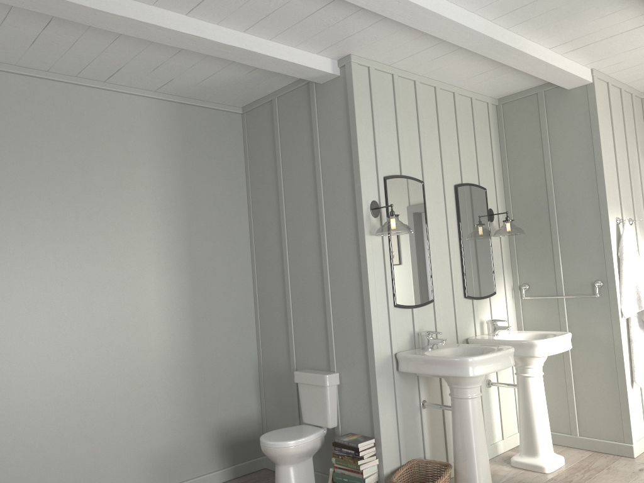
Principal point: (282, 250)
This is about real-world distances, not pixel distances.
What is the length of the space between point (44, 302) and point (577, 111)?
12.9 ft

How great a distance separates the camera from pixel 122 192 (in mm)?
3679

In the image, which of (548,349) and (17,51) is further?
(548,349)

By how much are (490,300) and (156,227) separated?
256 cm

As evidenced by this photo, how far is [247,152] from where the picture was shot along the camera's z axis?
4331 mm

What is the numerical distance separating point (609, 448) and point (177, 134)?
151 inches

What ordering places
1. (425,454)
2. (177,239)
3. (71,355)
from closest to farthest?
1. (71,355)
2. (425,454)
3. (177,239)

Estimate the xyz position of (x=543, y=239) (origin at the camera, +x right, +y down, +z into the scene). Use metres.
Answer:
(2.03, -0.08, 4.35)

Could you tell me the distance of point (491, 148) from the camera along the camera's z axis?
14.8ft

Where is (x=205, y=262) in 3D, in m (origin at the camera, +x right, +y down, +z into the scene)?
(-0.56, 0.09, 4.04)

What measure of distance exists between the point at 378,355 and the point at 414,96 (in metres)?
1.82

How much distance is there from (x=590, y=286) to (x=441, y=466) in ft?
5.88

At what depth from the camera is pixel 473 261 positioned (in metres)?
4.14

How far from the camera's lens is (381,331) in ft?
11.3

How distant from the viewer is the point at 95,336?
3473 mm

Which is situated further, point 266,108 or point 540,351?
point 266,108

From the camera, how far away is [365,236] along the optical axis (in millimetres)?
3410

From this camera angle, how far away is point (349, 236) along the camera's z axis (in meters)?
3.52

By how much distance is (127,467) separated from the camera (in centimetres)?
353

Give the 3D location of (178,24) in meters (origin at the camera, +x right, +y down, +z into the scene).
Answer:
(-0.53, -1.14, 2.81)

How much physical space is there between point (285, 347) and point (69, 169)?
1.89 meters

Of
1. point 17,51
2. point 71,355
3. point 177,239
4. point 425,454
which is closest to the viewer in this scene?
point 17,51

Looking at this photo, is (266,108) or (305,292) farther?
(266,108)
